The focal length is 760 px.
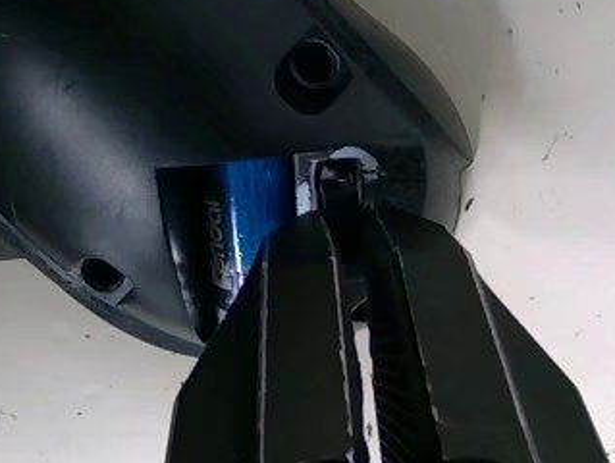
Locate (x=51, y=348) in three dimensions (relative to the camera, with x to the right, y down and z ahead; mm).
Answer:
(-49, 22, 141)

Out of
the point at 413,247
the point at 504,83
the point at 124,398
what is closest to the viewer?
the point at 413,247

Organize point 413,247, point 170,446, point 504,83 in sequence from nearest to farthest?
1. point 170,446
2. point 413,247
3. point 504,83

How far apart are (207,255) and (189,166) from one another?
0.049 ft

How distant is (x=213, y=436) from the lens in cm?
6.3

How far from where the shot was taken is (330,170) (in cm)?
10.1

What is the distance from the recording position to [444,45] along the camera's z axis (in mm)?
116

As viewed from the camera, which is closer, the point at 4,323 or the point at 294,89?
the point at 294,89

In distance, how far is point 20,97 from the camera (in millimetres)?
96

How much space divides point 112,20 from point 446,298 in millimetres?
52

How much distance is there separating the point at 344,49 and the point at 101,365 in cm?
8.2

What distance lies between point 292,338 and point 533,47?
0.226 ft

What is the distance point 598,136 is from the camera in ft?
0.395

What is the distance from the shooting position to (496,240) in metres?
0.128

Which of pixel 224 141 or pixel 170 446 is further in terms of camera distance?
pixel 224 141

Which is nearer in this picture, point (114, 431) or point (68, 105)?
point (68, 105)

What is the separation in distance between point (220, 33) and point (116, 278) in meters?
0.040

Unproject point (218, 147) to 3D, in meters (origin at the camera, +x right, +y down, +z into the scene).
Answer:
(-0.011, -0.011, 0.095)

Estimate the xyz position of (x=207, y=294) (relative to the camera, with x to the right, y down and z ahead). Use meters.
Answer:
(-0.015, 0.009, 0.109)

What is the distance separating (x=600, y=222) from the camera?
0.414ft

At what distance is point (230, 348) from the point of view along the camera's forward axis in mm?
72

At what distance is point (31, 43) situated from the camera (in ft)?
0.307
